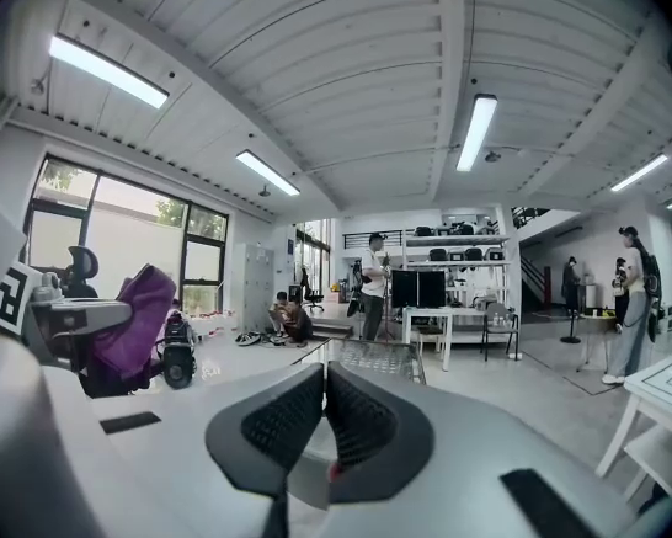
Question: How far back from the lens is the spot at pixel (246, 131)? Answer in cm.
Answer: About 184.6 cm from the camera.

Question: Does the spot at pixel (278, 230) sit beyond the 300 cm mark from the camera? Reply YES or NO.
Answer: YES

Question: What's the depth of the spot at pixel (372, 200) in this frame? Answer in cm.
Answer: It's about 384.8 cm away.

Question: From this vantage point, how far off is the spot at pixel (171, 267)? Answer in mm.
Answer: Around 2677 mm.

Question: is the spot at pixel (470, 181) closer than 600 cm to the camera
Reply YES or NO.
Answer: YES

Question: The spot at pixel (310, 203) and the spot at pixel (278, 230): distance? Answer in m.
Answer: Looks like 1.319 m.

